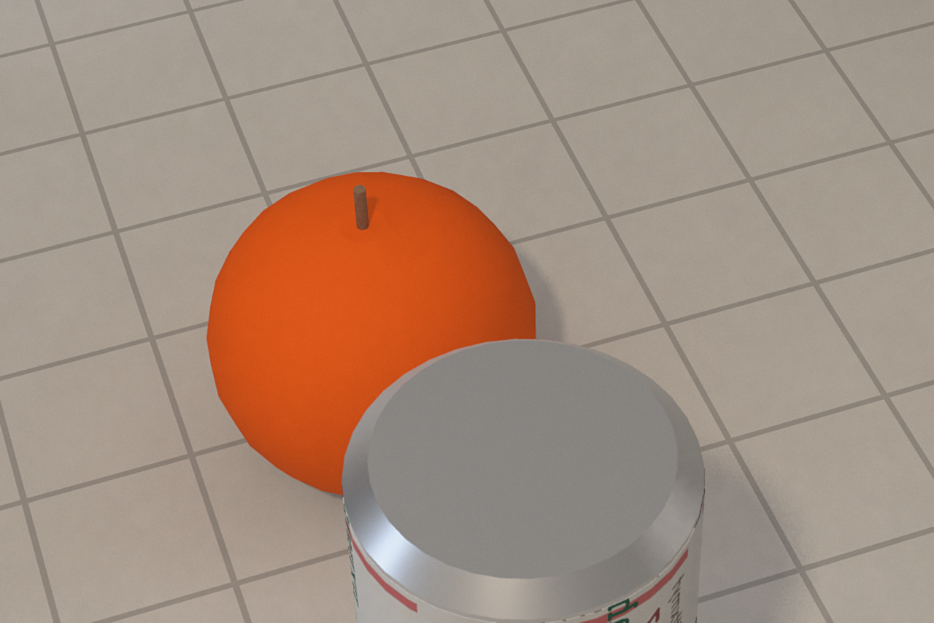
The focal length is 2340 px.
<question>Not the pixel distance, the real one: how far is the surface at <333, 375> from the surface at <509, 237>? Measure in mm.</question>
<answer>108</answer>
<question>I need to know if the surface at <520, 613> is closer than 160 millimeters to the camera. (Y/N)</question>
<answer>N.</answer>
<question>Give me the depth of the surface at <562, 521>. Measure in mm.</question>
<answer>331</answer>
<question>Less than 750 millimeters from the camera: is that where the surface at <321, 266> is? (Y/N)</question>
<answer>Y.</answer>
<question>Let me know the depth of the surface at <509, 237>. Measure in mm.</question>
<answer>561</answer>
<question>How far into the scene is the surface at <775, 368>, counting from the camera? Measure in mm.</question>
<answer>529</answer>
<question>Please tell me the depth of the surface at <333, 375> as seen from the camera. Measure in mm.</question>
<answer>463</answer>
